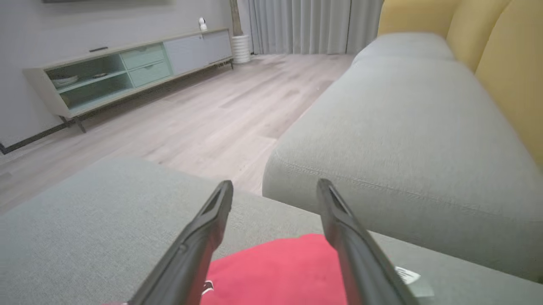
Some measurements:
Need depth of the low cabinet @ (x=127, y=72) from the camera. 1747mm
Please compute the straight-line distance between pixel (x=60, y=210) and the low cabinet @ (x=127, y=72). 1871mm
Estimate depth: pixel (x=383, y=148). 438mm
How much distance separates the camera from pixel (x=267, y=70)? 2646mm
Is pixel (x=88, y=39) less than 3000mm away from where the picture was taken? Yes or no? Yes
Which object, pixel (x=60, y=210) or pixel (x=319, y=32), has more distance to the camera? Pixel (x=319, y=32)
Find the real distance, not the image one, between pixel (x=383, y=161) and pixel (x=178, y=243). 428mm
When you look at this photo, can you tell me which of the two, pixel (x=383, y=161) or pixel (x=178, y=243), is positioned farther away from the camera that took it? Pixel (x=383, y=161)
